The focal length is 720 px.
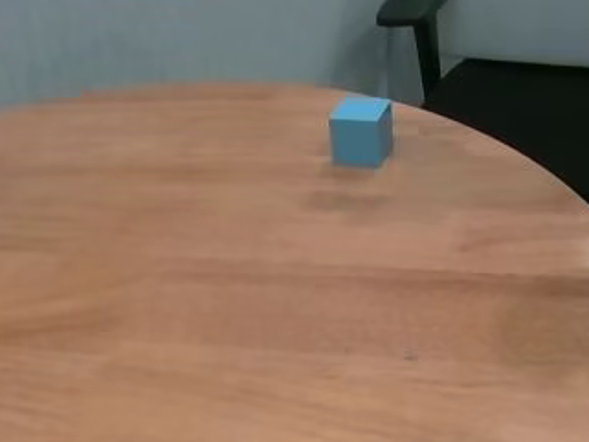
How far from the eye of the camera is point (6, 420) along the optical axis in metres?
0.290

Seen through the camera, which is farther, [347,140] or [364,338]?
[347,140]

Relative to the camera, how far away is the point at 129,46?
2.706 ft

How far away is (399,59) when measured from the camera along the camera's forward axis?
1473 mm

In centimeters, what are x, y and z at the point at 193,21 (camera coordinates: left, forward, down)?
(12.2, 91.6, -24.1)

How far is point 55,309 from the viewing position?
35.2cm

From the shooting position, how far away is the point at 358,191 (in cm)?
41.3

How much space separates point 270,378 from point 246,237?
0.109 metres

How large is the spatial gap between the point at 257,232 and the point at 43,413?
0.489 ft

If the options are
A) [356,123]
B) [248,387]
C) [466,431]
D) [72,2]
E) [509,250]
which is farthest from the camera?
[72,2]

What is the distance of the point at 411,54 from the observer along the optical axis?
1457 millimetres

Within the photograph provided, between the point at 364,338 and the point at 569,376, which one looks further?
the point at 364,338

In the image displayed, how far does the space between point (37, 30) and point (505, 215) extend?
51.9cm

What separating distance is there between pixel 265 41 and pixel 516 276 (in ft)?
2.629

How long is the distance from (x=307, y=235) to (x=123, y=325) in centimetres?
10.6

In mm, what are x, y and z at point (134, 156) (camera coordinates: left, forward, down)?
(105, 485, -41)

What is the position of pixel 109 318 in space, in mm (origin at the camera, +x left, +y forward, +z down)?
(88, 341, 46)

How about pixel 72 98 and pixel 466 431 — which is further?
pixel 72 98

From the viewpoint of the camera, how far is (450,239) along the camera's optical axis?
1.192 feet

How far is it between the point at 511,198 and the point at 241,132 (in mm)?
192

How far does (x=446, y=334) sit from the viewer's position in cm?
30.3

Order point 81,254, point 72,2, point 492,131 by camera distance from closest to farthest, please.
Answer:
point 81,254, point 72,2, point 492,131

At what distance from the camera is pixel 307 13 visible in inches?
45.67
